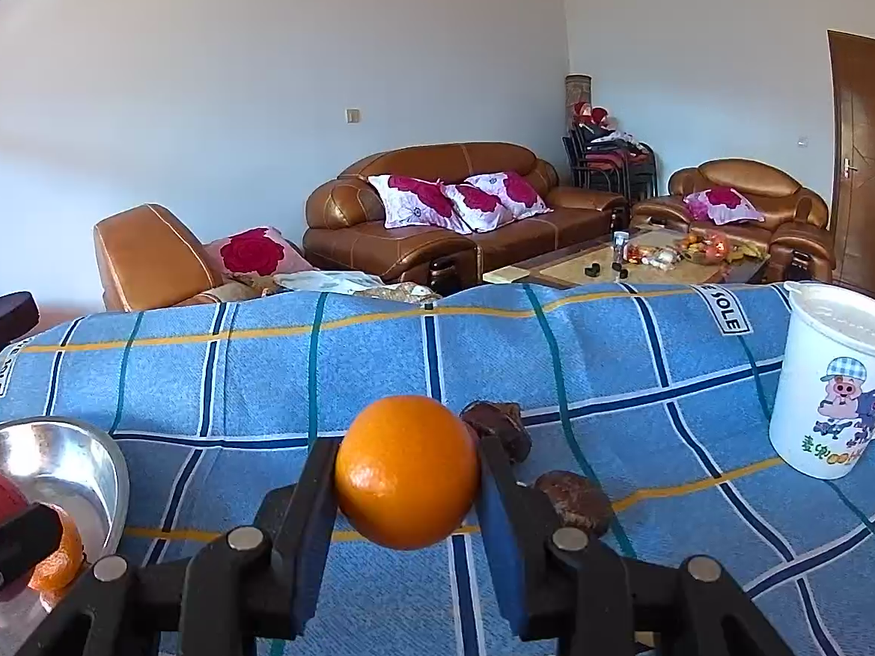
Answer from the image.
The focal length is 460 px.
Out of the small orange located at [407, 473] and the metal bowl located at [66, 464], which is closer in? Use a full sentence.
In the depth comparison of the small orange located at [407, 473] and the metal bowl located at [66, 464], the closer one is the small orange.
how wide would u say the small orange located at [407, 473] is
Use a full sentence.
The small orange located at [407, 473] is approximately 3.3 cm in width.
